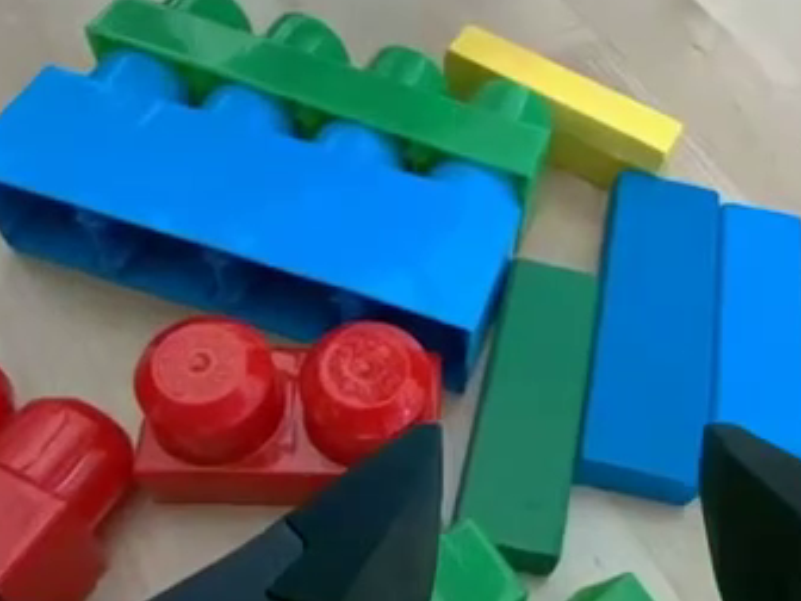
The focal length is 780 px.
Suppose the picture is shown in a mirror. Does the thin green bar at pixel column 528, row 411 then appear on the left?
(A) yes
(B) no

A

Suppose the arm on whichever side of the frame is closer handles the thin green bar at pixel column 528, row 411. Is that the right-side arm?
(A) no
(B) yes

B

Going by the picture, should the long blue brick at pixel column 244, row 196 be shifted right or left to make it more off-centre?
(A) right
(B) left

B

